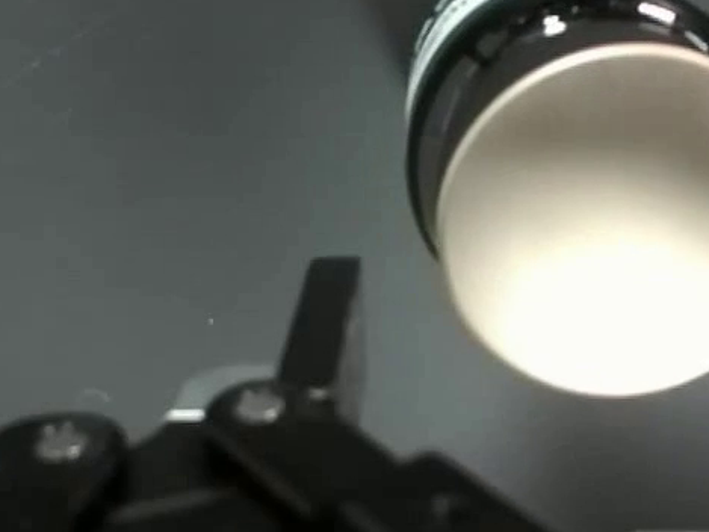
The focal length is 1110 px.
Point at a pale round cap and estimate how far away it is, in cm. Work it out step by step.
Position in the image: (622, 224)
Endpoints: (605, 395), (634, 43)
Span in the image = sqrt((634 - 605)^2 + (395 - 43)^2) = 353 px
True span: about 5.3 cm
Depth = focal length * true span / span in the image = 1110 * 5.3 / 353 = 16.7 cm
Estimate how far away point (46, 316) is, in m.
0.288
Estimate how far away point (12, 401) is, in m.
0.295
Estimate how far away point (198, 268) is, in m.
0.285
